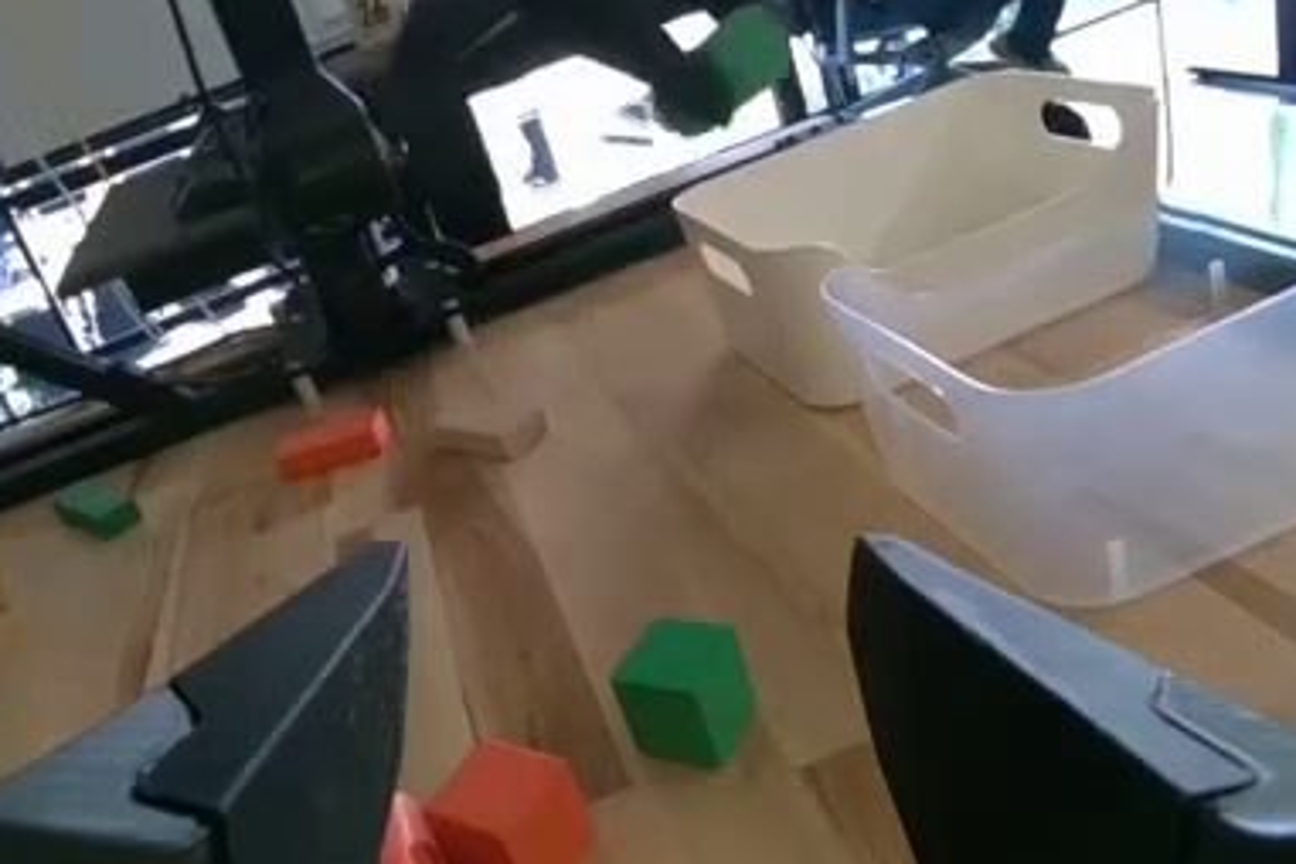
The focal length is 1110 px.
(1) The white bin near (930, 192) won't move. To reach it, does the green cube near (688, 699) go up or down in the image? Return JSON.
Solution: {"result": "up"}
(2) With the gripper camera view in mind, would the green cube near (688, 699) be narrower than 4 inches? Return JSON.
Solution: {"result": true}
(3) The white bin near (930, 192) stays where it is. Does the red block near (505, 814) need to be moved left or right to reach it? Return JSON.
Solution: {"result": "right"}
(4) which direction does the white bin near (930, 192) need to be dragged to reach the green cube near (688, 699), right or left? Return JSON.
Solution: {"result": "left"}
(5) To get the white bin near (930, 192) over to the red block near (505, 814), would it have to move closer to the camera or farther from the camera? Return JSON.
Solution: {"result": "closer"}
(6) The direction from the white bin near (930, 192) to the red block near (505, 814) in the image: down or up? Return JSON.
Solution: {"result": "down"}
